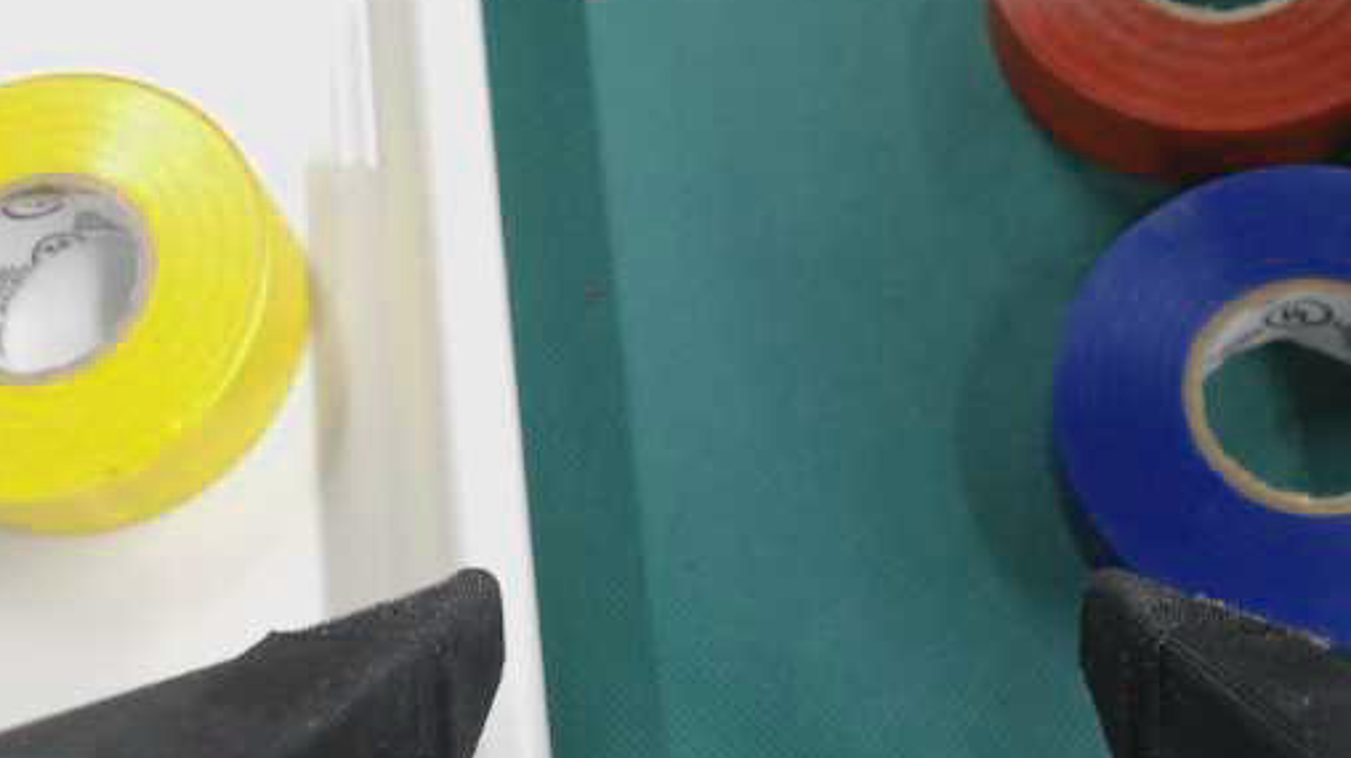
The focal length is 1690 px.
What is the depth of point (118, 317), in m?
0.292
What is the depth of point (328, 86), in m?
0.303
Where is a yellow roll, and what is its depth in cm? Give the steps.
Location: (67, 198)
Endpoints: (106, 78), (106, 527)
Apparent span = 527 − 78 = 449 px
Physical span ≈ 7.5 cm
Depth = focal length × physical span ÷ apparent span = 1690 × 7.5 ÷ 449 = 28.2 cm
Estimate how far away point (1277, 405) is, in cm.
26.8
